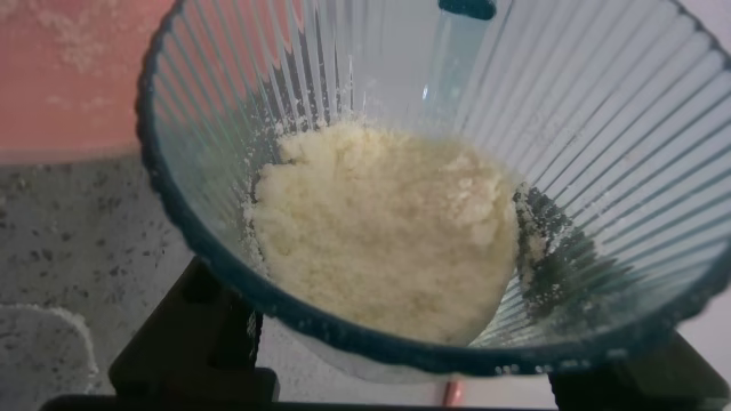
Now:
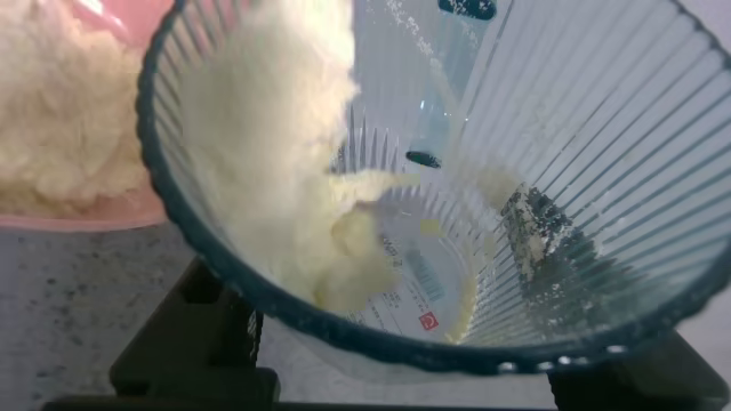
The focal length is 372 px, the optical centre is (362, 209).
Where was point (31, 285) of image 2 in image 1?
out of view
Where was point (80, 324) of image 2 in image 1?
out of view
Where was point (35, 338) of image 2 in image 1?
out of view
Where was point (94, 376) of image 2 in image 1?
out of view
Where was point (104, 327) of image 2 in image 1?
out of view
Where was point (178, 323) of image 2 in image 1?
on the gripper
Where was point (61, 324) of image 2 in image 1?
out of view
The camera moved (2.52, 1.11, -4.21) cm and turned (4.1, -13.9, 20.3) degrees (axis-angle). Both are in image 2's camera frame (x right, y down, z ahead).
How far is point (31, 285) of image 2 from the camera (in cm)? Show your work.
Match in image 1: out of view, so can't triangulate
Depth ≈ 14.0 cm
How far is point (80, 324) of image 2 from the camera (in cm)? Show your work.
Match in image 1: out of view, so can't triangulate
Depth ≈ 14.9 cm
